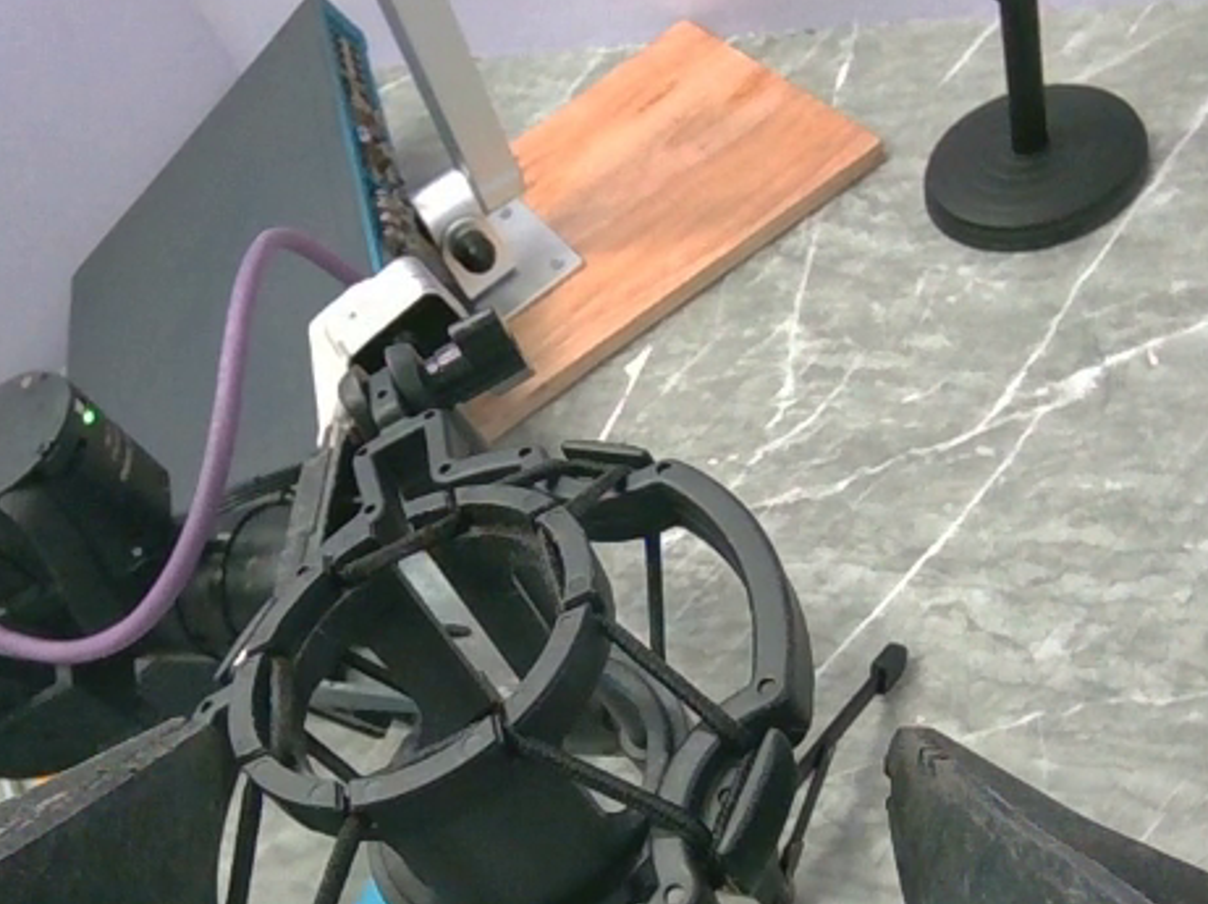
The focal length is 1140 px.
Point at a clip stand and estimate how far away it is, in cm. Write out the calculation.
Position in the image: (1038, 163)
Endpoints: (981, 105), (1148, 161)
Size in pixels = sqrt((1148 - 981)**2 + (161 - 105)**2) = 176 px
Actual size ~ 9.5 cm
Distance from the camera = focal length * actual size / size in pixels = 1140 * 9.5 / 176 = 61.5 cm
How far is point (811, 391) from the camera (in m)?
0.579
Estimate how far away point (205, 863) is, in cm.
14.4
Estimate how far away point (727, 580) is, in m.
0.538
